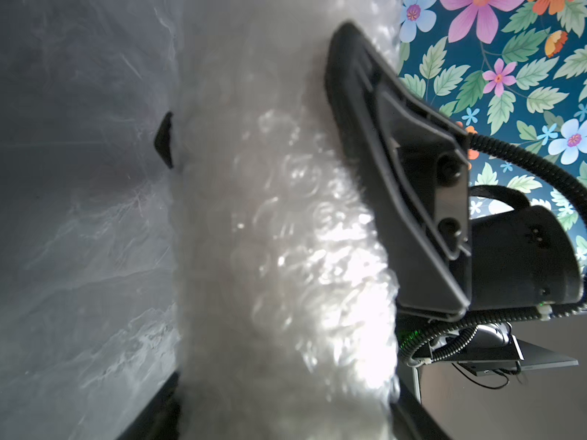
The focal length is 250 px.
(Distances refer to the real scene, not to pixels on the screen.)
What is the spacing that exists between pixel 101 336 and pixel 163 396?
0.331 feet

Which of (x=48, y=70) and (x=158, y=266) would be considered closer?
(x=48, y=70)

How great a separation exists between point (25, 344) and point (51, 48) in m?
0.14

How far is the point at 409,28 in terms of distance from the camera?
48.6 centimetres

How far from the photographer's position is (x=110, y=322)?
0.492ft

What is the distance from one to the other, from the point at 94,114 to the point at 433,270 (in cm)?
19.4

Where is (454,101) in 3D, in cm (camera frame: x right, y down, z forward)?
(32.8, -22.7, 50.6)

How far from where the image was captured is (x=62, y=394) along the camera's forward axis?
119 millimetres

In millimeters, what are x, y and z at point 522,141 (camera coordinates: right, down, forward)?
(457, -146, 495)

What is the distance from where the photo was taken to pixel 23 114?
10.9cm

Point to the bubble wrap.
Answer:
[284, 228]

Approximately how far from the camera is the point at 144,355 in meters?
0.18

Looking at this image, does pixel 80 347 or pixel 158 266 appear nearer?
pixel 80 347

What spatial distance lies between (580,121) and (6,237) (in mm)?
772

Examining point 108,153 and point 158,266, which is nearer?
point 108,153

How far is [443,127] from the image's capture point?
8.9 cm

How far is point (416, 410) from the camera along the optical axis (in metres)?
0.07

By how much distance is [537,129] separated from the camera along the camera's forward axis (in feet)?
1.59
